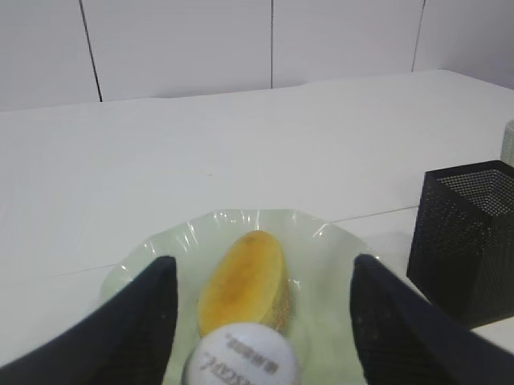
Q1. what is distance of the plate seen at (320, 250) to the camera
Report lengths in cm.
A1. 34.6

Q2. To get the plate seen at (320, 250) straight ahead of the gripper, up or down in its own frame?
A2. down

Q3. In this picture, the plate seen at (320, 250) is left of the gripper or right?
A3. right

